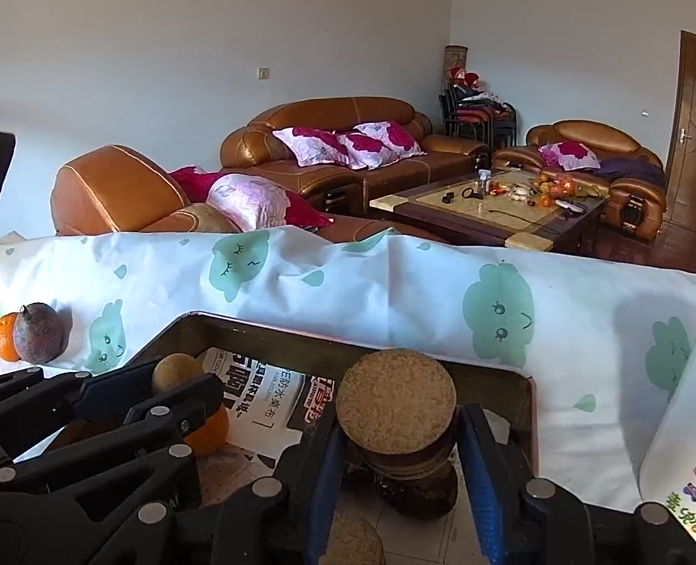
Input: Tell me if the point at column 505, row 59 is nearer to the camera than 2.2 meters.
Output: Nope.
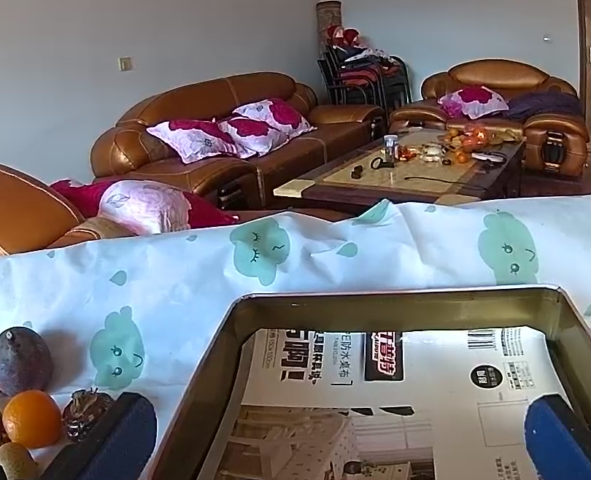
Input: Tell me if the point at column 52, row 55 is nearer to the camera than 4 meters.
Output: Yep.
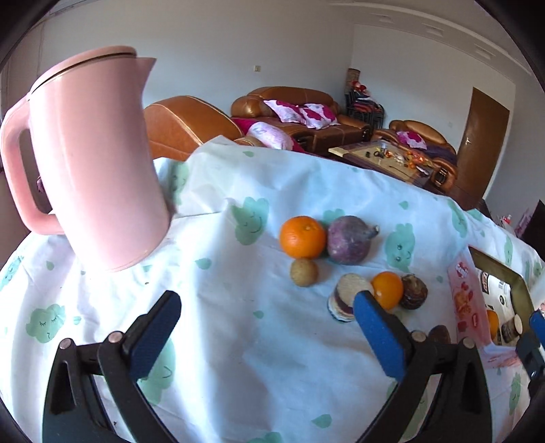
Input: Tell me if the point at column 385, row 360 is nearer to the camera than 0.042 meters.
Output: Nope.
